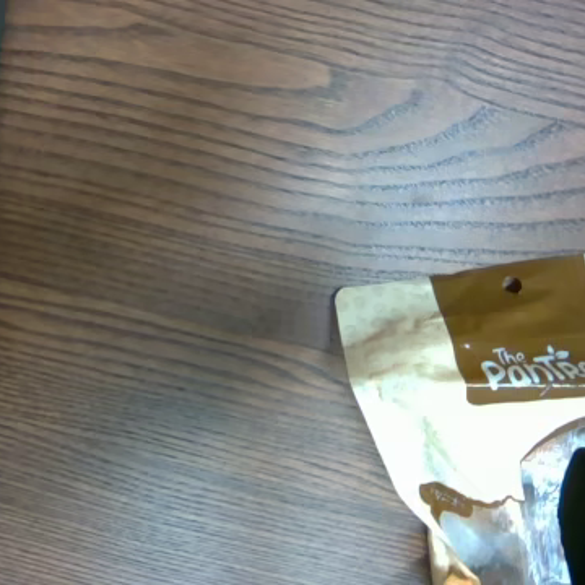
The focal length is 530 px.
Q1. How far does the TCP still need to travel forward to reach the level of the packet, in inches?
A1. 4.3 inches

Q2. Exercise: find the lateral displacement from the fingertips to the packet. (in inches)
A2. 4.2 inches to the right

